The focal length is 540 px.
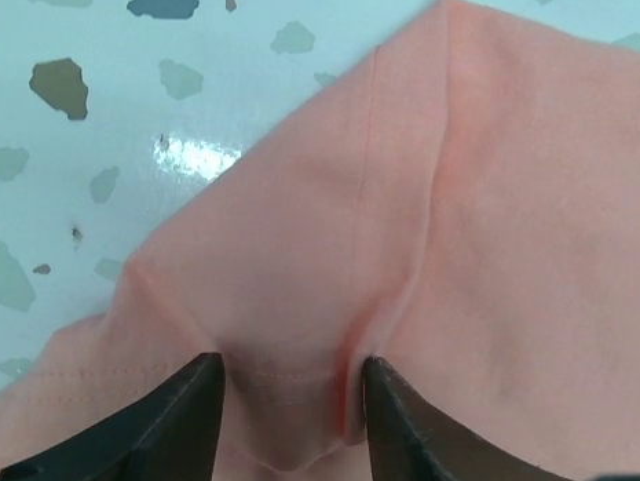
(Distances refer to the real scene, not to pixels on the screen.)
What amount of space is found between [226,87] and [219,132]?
1.3cm

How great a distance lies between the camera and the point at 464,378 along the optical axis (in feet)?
0.509

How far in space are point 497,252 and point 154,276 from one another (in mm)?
99

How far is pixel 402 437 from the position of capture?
8.7cm

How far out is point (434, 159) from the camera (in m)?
0.151

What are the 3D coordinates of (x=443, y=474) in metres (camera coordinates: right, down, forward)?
(0.016, 0.031, 0.068)

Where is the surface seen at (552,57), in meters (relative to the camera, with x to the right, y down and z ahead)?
(0.066, -0.052, 0.154)

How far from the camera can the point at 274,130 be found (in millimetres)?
156

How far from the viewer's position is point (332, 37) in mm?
156

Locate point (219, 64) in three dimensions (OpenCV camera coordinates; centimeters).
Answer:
(-2.9, -5.0, 15.6)

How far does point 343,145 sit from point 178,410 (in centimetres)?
8.5

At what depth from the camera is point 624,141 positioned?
155 millimetres

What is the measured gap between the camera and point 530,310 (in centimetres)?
15.5

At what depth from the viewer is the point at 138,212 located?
6.22 inches

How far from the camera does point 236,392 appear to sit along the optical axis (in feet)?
0.509

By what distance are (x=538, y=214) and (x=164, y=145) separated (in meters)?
0.110

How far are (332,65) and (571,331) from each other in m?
0.104

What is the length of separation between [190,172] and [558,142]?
4.16 inches
